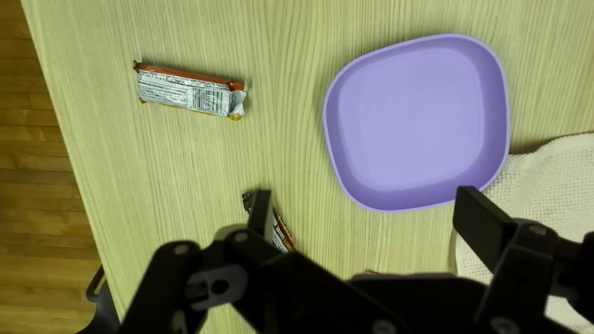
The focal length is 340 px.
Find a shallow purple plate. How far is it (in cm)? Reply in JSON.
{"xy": [411, 123], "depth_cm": 38.0}
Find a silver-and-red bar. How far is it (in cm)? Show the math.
Position in the image: (185, 92)
Opposite edges: (137, 80), (243, 101)
Apparent span = √((243 - 137)² + (101 - 80)²) = 108 px
Real span ≈ 11.3 cm
Depth = focal length · real span / apparent span = 340 · 11.3 / 108 = 35.6 cm
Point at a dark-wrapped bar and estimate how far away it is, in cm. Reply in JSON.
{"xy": [284, 234], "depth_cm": 43.8}
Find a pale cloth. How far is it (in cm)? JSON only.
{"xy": [557, 190], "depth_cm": 39.6}
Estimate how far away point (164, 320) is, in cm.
7.8
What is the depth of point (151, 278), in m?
0.092
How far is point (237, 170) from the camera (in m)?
0.419
